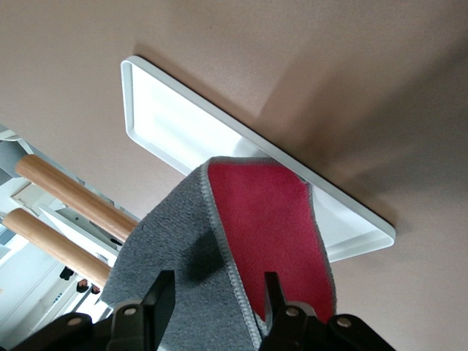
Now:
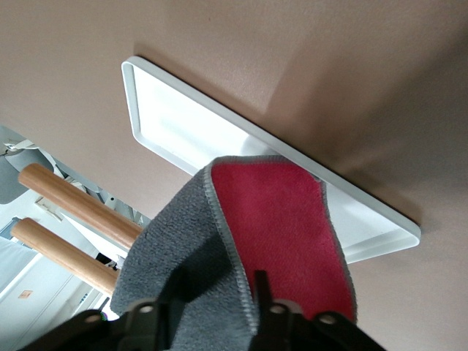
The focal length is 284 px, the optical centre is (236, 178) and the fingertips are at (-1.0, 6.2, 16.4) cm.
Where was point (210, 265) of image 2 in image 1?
[203, 259]
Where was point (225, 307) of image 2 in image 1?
[218, 299]
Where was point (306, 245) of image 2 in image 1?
[292, 243]
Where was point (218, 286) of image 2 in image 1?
[211, 279]
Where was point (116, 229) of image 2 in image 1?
[111, 221]
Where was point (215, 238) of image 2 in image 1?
[208, 233]
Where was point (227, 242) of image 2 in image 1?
[219, 238]
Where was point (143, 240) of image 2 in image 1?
[140, 231]
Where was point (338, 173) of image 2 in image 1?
[324, 177]
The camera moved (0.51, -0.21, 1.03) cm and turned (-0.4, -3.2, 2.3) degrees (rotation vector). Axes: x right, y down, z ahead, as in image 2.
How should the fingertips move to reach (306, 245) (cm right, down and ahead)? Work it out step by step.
Match in image 1: (292, 243)
Lens distortion: small
With the camera's turn undone = (292, 243) rotated by (0.4, 3.2, -2.3) degrees = (311, 239)
Parallax in y = 239 - 245 = -6 px, too small to triangulate
Depth by eye ~ 17.0 cm
Right of the camera = (x - centre x) * depth / focal length = (306 - 236) * 17.0 / 284 = 4.2 cm
Down from the camera = (y - centre y) * depth / focal length = (245 - 178) * 17.0 / 284 = 4.0 cm
Offset = (right, down, depth) - fingertips = (4.2, 4.0, 17.0) - (-1.0, 6.2, 16.4) = (5.2, -2.2, 0.6) cm
Between the fingers? no
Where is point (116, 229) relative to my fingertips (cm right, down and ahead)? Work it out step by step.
Match in image 1: (111, 221)
Lens distortion: small
With the camera's turn undone = (111, 221) rotated by (0.4, 3.2, -2.3) degrees = (131, 223)
Parallax in x = 131 - 116 = 15 px
Pixels from centre = 131 - 236 = -105 px
Depth = (focal length * move right - pixels from centre * move ahead) / parallax = (284 * 0.51 - (-105) * 1.03) / 15 = (144.84 - (-108.15)) / 15 = 252.99 / 15 = 16.9 cm
Right of the camera = (x - centre x) * depth / focal length = (116 - 236) * 16.9 / 284 = -7.1 cm
Down from the camera = (y - centre y) * depth / focal length = (229 - 178) * 16.9 / 284 = 3.0 cm
Offset = (right, down, depth) - fingertips = (-7.1, 3.0, 16.9) - (-1.0, 6.2, 16.4) = (-6.1, -3.2, 0.5) cm
Between the fingers? no
